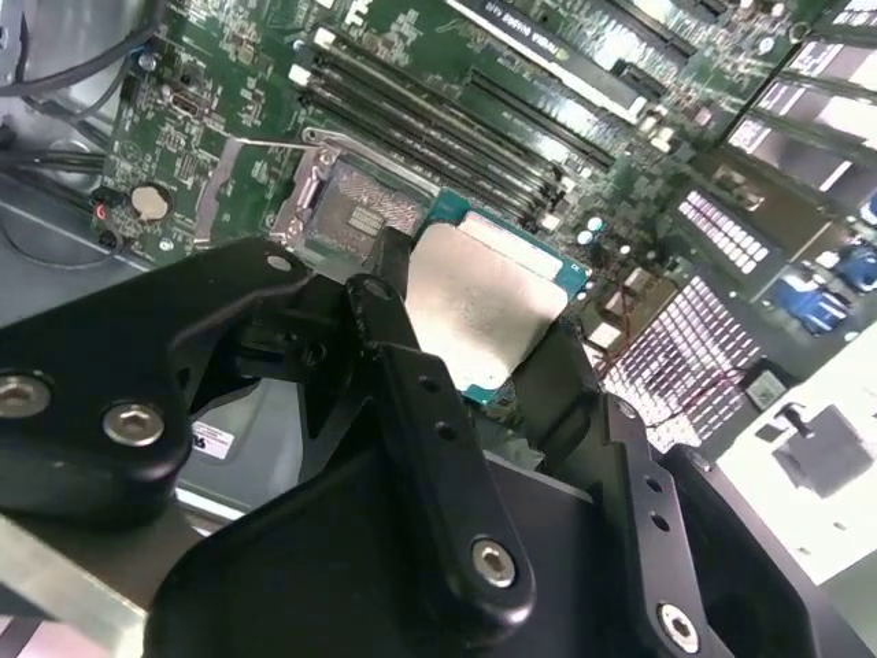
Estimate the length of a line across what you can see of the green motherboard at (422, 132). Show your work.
Actual span ≈ 33.0 cm
Edges: (114, 132), (726, 132)
Span in pixels = 726 - 114 = 612 px
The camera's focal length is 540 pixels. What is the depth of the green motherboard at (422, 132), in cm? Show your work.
Depth = focal length × actual span / span in pixels = 540 × 33.0 / 612 = 29.1 cm
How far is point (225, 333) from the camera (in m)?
0.094
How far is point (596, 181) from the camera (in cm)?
30.1
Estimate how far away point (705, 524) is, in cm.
10.1
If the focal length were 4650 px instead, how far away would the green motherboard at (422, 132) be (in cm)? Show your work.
Depth = focal length × actual span / span in pixels = 4650 × 33.0 / 612 = 250.7 cm
